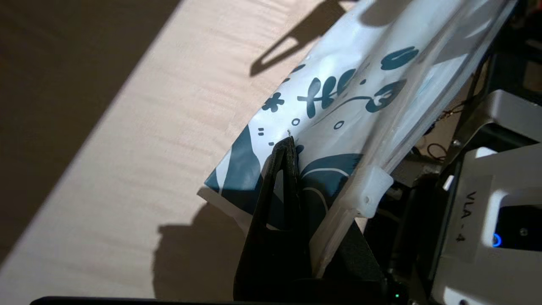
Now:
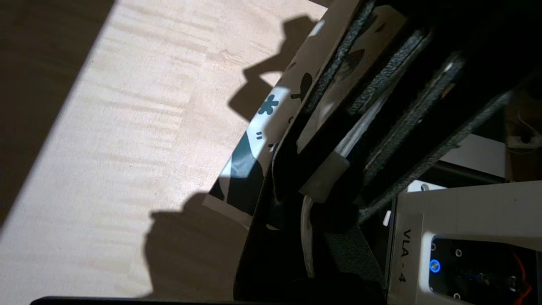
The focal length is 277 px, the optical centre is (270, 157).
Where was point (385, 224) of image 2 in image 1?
[445, 188]
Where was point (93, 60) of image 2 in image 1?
out of view
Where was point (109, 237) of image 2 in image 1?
[215, 101]
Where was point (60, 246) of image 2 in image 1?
[175, 98]
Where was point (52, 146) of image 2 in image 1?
[179, 19]
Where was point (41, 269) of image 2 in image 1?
[159, 113]
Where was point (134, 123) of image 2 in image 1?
[247, 14]
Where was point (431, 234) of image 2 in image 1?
[501, 193]
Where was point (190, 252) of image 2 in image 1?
hidden
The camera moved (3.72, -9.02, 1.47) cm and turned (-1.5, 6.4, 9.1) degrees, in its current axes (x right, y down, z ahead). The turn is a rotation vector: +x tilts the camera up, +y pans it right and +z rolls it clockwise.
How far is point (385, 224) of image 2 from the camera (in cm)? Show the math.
In image 1: (445, 188)
Lens distortion: small
Without the rotation = (445, 188) rotated by (1.5, -6.4, -9.1) degrees = (406, 155)
Parallax in y = 155 - 224 = -69 px
Pixels from centre = 155 - 157 = -2 px
Depth = (focal length × move down - pixels from centre × move ahead) / parallax = (277 × (-9.02) - (-2) × 1.47) / (-69) = (-2498.54 - (-2.94)) / (-69) = -2495.6 / (-69) = 36.2 cm
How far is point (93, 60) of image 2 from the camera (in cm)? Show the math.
In image 1: out of view, so can't triangulate
Depth ≈ 20.2 cm
